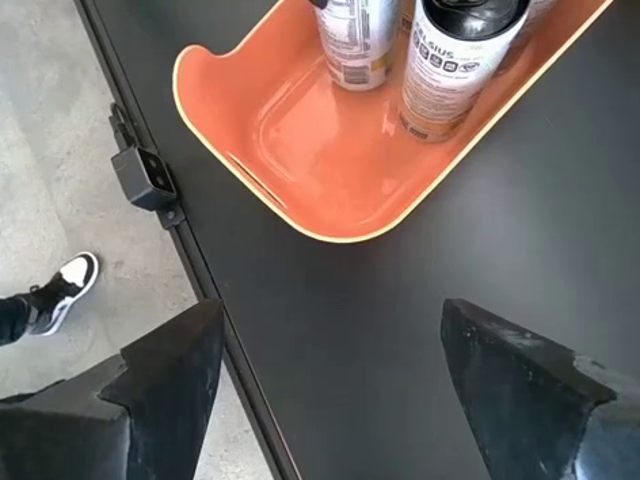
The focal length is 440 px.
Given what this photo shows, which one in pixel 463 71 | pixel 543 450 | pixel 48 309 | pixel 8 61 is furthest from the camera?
pixel 8 61

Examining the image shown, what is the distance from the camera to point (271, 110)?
1.301ft

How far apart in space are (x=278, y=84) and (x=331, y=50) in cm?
7.6

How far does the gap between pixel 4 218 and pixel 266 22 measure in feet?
4.823

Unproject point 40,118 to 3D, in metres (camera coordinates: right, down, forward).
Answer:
(-0.950, -0.412, 1.413)

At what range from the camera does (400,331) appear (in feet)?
1.219

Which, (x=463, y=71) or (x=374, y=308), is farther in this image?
(x=374, y=308)

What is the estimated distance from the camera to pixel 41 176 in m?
1.391

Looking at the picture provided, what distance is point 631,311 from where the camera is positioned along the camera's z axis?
0.355 metres

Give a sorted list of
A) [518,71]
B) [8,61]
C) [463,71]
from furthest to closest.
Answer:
[8,61] > [518,71] > [463,71]

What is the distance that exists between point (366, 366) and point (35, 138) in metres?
1.508

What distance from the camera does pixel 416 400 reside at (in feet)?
1.197

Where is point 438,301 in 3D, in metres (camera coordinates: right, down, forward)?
(0.097, 0.051, 0.371)

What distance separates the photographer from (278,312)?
38.4 cm

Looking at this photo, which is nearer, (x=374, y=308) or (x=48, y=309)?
(x=374, y=308)

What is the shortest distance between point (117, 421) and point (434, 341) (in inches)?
13.46

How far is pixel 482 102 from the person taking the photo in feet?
1.229

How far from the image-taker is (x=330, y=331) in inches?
14.87

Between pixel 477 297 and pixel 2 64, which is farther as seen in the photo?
pixel 2 64

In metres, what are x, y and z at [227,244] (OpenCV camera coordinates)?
(-0.085, 0.004, 0.396)

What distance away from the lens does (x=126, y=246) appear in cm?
133.4

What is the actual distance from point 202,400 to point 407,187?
31.5cm

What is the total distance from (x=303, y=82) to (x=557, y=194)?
235mm
